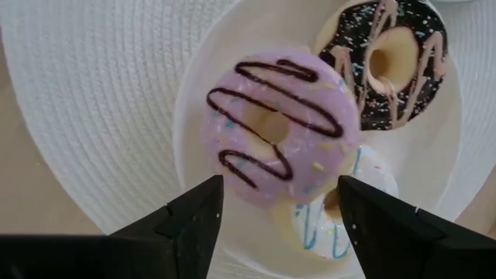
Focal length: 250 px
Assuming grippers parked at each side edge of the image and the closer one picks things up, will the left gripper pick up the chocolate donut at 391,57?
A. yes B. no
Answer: B.
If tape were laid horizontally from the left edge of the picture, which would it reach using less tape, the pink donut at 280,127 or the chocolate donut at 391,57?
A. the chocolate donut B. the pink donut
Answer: B.
